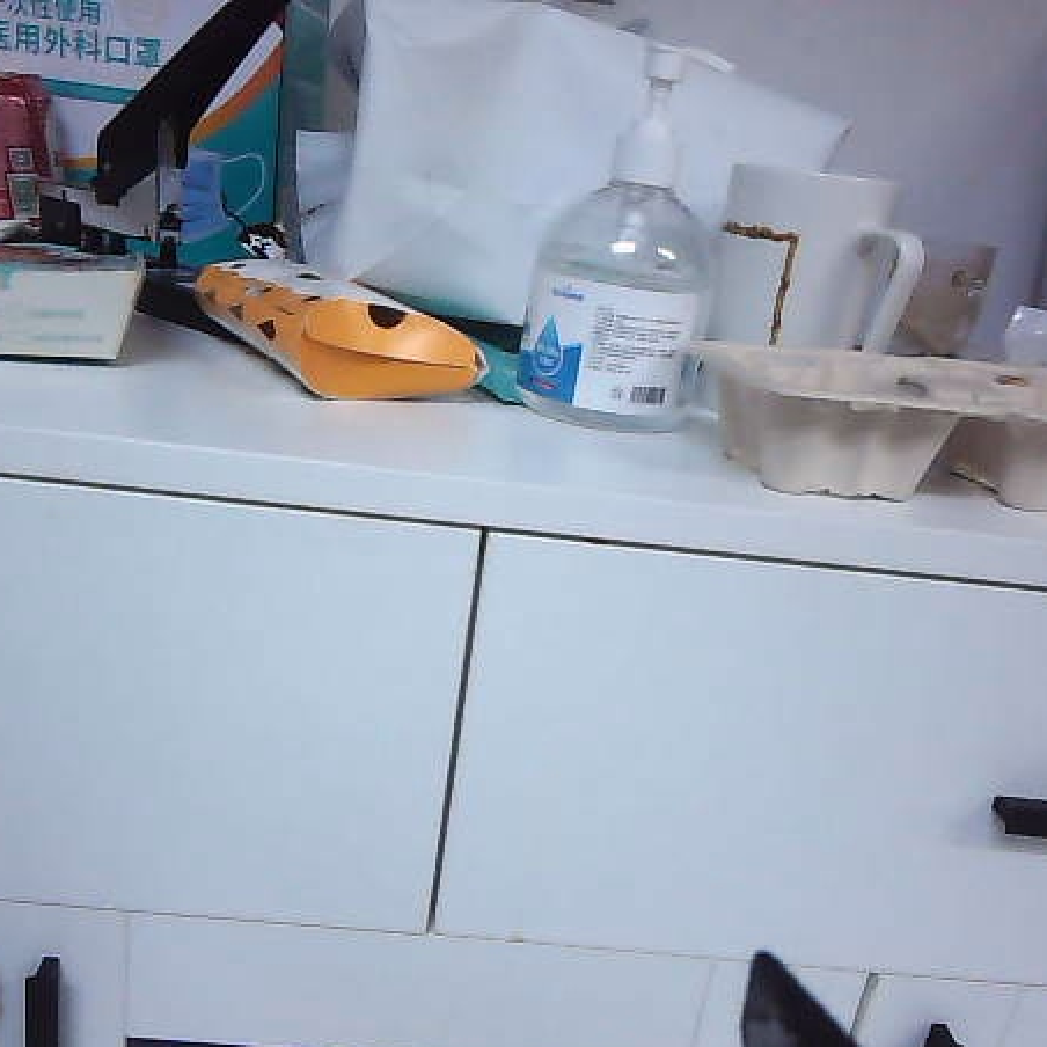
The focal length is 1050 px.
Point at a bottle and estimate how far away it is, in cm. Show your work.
Pixel: (621, 283)
Opposite edges: (557, 220), (707, 252)
Apparent size = sqrt((707 - 557)^2 + (252 - 220)^2) = 153 px
Real size: about 7.0 cm
Depth = focal length * real size / apparent size = 1050 * 7.0 / 153 = 48.0 cm
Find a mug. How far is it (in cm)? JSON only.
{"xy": [802, 237], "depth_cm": 51.3}
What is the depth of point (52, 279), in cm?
45.2
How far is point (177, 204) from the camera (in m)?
0.69
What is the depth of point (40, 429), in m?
0.39
